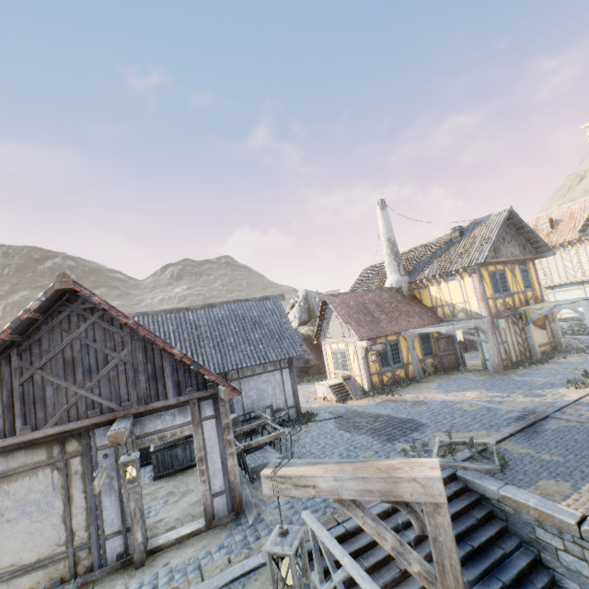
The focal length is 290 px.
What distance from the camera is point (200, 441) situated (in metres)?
7.01

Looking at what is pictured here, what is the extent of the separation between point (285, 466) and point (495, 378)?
1591 cm

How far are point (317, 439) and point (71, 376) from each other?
8201mm

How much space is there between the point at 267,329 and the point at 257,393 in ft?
9.59

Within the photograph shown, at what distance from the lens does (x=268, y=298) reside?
15.6m

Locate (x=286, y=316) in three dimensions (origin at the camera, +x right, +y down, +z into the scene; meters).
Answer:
(-0.40, 1.09, 14.90)

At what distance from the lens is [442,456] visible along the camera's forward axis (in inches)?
321

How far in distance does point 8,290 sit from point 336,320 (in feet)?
317

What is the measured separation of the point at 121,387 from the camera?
6.39 meters

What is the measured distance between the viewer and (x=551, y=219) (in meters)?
23.6

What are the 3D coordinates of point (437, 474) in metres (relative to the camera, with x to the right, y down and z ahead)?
(1.05, 1.32, 2.16)

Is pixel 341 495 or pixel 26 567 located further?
pixel 26 567

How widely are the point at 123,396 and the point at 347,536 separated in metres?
5.50

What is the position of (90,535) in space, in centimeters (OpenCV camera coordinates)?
(-414, 488, 598)

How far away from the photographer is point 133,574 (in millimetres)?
5812

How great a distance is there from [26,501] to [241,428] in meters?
5.78

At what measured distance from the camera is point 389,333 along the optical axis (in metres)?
16.5

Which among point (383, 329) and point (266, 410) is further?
point (383, 329)

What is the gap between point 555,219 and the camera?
23.7m

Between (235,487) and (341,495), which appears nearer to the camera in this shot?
(341,495)

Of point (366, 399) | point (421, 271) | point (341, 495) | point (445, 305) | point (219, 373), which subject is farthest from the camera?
point (421, 271)

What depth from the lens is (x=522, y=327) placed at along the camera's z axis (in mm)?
17031

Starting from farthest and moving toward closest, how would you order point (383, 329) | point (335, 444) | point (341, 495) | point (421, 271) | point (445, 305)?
point (421, 271) → point (445, 305) → point (383, 329) → point (335, 444) → point (341, 495)
